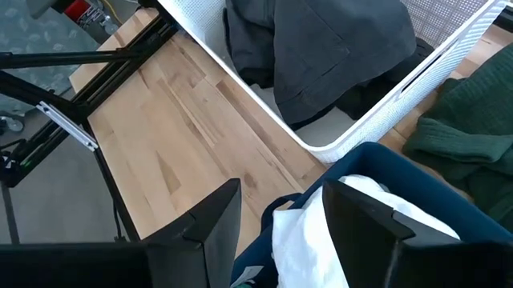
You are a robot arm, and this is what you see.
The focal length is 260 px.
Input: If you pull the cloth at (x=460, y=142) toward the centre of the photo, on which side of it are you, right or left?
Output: left
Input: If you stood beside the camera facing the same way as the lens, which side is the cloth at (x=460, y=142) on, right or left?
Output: right
